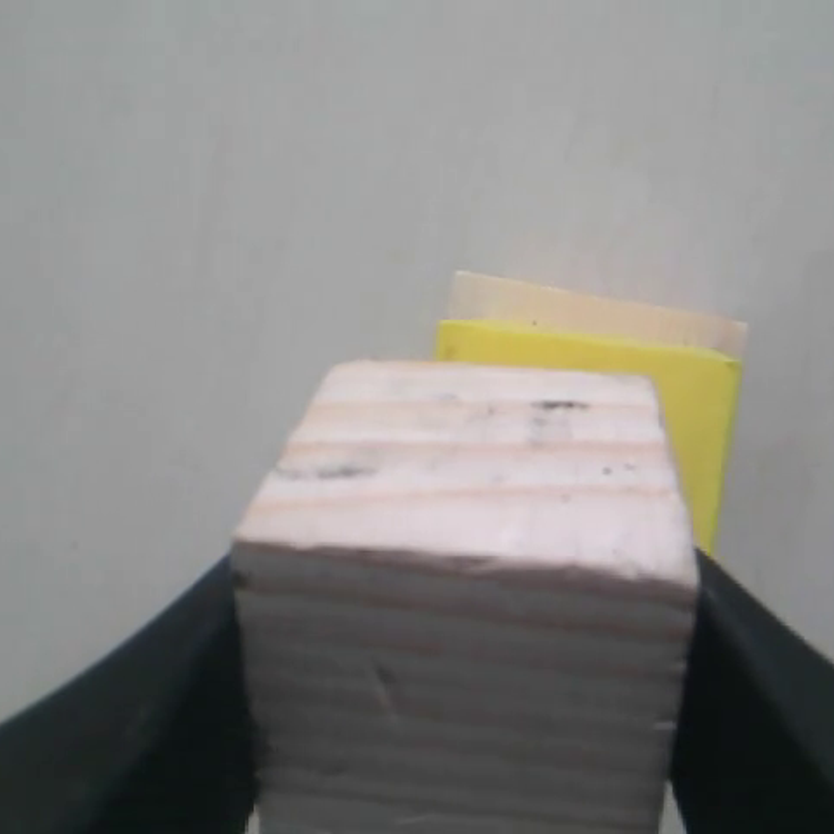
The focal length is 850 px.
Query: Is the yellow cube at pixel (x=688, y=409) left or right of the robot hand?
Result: Right
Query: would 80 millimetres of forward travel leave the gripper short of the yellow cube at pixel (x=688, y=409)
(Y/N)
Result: N
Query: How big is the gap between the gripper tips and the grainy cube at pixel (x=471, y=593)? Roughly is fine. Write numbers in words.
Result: Thirty-nine millimetres
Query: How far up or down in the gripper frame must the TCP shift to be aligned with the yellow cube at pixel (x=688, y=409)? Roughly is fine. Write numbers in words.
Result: Eight millimetres up
